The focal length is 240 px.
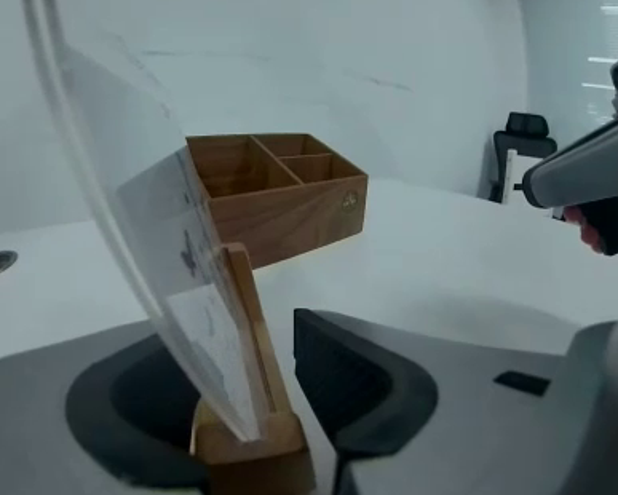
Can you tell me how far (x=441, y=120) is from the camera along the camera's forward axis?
1136 millimetres

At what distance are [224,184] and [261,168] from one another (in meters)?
0.05

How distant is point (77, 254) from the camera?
0.629ft

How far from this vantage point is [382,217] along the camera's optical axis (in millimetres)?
371

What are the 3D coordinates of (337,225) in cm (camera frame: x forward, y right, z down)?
(27.1, 3.2, -2.3)

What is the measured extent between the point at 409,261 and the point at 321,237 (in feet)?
0.32

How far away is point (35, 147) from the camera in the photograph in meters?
0.26

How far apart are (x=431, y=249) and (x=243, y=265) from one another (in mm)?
242

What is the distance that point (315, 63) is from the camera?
0.58 m

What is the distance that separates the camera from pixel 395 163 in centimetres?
98.0

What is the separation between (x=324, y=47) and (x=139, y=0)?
528mm

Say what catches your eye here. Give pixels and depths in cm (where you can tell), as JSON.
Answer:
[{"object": "compartment box", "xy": [273, 194], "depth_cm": 19.6}, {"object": "transparent pane", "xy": [139, 219]}]

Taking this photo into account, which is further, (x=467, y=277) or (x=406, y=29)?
(x=406, y=29)

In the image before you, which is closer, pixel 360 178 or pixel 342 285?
pixel 342 285

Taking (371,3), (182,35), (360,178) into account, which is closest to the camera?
(360,178)

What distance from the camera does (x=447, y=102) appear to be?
44.67 inches

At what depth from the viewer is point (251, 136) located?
0.26 metres

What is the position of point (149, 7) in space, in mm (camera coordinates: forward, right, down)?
(275, -317, -505)
